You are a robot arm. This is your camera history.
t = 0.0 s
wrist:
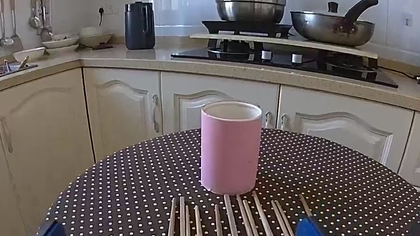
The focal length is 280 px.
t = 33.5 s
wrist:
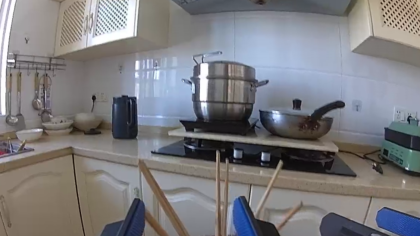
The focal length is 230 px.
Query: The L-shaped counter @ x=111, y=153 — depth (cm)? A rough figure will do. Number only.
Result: 90
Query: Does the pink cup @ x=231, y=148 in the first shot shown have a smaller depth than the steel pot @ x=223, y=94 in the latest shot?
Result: Yes
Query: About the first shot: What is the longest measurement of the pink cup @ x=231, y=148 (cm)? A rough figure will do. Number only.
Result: 14
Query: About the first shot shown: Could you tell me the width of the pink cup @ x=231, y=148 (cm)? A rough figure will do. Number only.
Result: 8
